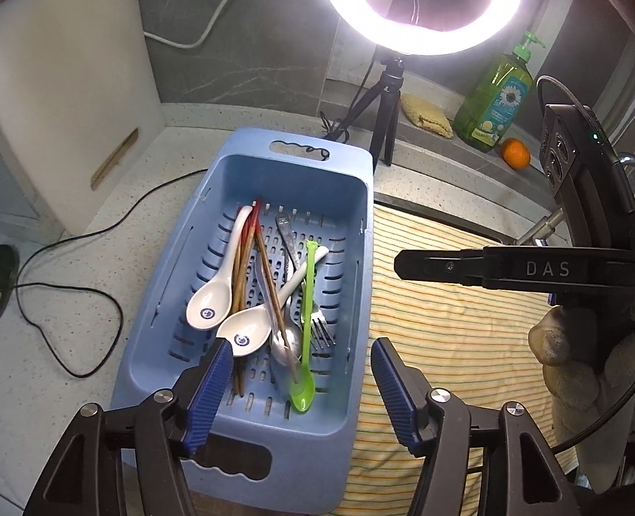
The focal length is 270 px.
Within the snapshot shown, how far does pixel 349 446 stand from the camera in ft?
0.505

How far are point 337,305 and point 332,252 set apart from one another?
0.235 feet

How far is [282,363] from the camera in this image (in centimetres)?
22.7

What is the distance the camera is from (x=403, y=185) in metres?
0.451

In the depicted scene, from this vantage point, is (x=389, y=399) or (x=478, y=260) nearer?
(x=389, y=399)

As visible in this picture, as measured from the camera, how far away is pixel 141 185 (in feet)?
1.099

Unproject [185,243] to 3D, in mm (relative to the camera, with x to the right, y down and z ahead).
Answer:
(-122, -14, 230)

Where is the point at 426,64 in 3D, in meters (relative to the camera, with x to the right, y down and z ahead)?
(0.224, -0.390, 0.413)

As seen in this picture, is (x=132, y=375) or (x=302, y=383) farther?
(x=302, y=383)

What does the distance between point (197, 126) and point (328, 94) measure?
24.3 centimetres

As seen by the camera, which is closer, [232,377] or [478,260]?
[478,260]

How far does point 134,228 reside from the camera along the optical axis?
297 millimetres

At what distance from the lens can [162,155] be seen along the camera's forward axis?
0.377 m

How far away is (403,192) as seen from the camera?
0.440 m

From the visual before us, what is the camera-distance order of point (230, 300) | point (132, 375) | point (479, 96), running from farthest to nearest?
point (479, 96)
point (230, 300)
point (132, 375)

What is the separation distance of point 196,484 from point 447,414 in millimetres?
171

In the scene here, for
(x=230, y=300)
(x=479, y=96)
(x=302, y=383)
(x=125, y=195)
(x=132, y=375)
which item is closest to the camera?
(x=132, y=375)

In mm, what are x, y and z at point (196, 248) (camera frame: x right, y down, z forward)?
(-123, -11, 256)

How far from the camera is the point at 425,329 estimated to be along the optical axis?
0.273 meters

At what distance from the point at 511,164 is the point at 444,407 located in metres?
0.599

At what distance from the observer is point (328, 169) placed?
29.5cm

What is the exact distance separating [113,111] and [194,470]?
442 millimetres

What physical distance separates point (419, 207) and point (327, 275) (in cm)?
22.5
